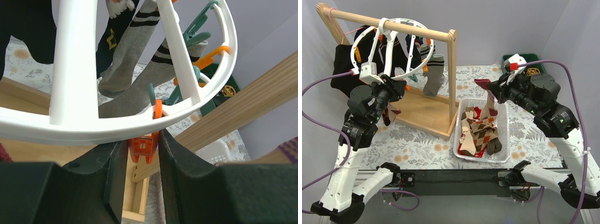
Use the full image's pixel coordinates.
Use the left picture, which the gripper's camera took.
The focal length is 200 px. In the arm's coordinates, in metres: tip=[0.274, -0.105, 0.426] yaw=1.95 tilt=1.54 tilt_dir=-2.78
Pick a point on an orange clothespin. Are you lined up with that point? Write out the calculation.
Orange clothespin: at (143, 147)
Where the gripper would land if lowered straight down: (141, 128)
Offset right in the image ≈ 0.000 m
Offset up in the image ≈ -0.017 m
Image right, in the arm's axes = (cos(yaw), sin(yaw)) = (cos(1.95), sin(1.95)) = (-0.370, 0.929)
Image up, in the arm's axes = (-sin(yaw), cos(yaw)) = (-0.929, -0.370)
Move = offset right * image right + offset up * image up = 0.000 * (-0.370, 0.929) + (-0.017) * (-0.929, -0.370) = (0.016, 0.006) m
New position = tip + move = (0.274, -0.105) + (0.016, 0.006) = (0.290, -0.099) m
Distance to move = sqrt(0.016^2 + 0.006^2) = 0.017 m
Lined up (within 0.02 m)? 0.017 < 0.02, so yes
